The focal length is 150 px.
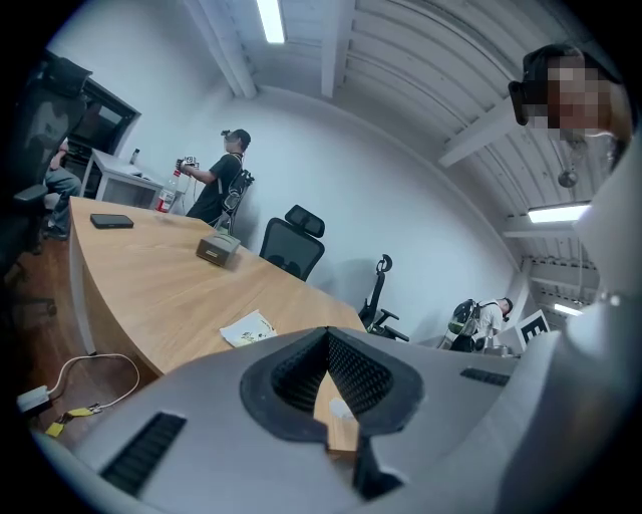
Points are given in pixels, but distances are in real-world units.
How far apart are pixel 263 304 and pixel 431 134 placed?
2580mm

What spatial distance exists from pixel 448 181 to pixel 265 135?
2460 millimetres

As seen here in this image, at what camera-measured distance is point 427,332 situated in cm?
180.4

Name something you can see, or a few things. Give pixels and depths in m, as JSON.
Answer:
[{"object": "pack", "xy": [248, 327], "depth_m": 0.274}, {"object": "person", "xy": [226, 181], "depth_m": 1.085}]

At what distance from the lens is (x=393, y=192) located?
5.412 ft

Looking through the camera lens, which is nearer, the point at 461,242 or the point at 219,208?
the point at 219,208

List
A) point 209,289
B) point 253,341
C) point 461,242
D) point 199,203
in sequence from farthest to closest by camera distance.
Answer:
point 461,242 → point 199,203 → point 209,289 → point 253,341

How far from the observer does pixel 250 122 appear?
1515 mm

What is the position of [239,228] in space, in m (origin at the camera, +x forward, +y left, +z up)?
(1.618, 0.987, 0.305)

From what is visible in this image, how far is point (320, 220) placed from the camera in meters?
1.293

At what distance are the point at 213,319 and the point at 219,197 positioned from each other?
1.221 metres

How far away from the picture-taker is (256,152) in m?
1.557

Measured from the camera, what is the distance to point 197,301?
0.279 meters

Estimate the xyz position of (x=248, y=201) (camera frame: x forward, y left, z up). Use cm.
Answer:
(160.2, 88.0, 62.1)

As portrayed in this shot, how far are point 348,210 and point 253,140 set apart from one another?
4.956 ft

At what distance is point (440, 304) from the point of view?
1.789 meters

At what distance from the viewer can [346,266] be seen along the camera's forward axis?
1.718m

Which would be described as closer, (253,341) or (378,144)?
(253,341)
